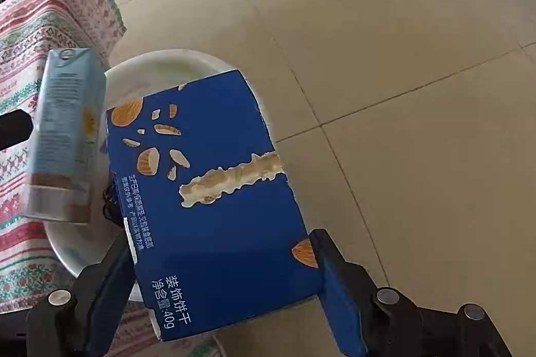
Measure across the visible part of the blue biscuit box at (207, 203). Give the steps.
True size ~ 5.6 cm
Edges: (126, 230), (287, 178)
Size in the image = sqrt((287 - 126)**2 + (230 - 178)**2) = 169 px
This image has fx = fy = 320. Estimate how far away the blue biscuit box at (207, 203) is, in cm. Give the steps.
Depth = focal length * true size / size in the image = 320 * 5.6 / 169 = 10.6 cm
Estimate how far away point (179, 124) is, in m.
0.115
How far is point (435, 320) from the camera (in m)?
0.064
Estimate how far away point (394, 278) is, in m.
0.393
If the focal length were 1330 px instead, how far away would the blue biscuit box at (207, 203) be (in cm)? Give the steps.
Depth = focal length * true size / size in the image = 1330 * 5.6 / 169 = 44.1 cm
